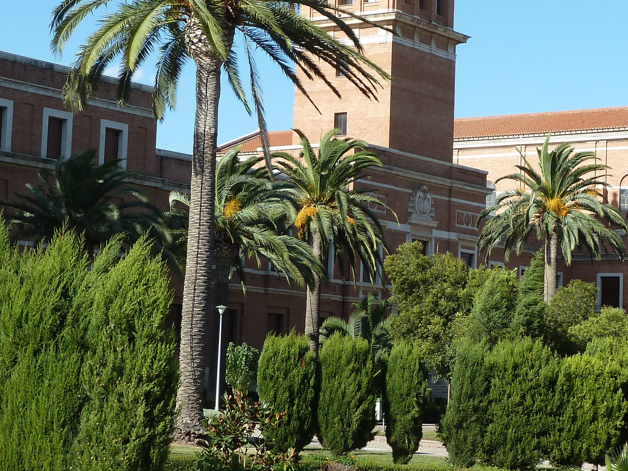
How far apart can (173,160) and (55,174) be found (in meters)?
13.2

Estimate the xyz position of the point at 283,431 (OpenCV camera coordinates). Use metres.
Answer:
(-0.58, 3.75, 25.55)

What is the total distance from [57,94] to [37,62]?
1525mm

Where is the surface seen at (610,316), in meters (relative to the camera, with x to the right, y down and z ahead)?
(11.11, 3.04, 49.38)

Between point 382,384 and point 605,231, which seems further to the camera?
point 605,231

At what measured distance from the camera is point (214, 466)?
1354 cm

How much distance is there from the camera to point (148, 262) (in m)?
12.9

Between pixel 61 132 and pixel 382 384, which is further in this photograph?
pixel 61 132

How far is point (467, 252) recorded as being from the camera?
6642 centimetres

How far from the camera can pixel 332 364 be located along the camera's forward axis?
2640 centimetres

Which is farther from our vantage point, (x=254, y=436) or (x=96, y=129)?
(x=96, y=129)

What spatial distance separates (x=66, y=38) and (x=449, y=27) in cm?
4177

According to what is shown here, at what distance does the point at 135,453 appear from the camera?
12.3 m

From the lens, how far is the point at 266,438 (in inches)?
626

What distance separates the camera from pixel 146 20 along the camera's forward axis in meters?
24.7

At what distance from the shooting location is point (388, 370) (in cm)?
2730

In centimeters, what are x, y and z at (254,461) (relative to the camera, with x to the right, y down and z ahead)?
(-63, 241, 1428)

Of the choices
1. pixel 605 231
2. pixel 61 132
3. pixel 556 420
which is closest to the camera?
pixel 556 420

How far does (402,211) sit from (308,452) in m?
36.7

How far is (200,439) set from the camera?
1014 inches

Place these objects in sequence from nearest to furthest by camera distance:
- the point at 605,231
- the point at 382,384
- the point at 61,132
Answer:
the point at 382,384 → the point at 61,132 → the point at 605,231

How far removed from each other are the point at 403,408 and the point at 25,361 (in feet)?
48.8

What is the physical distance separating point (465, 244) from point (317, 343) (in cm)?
2414
